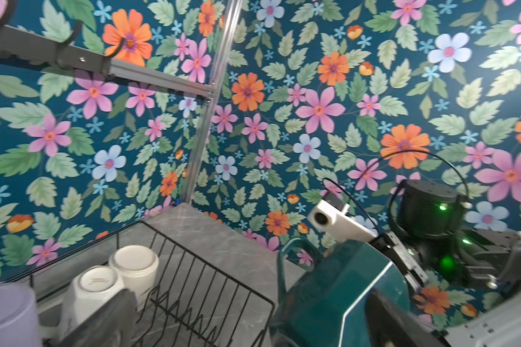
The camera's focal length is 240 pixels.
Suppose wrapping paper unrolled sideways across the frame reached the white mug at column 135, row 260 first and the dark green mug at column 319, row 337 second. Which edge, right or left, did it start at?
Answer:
left
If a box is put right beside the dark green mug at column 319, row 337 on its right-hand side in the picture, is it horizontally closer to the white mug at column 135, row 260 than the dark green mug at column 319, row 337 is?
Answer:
no
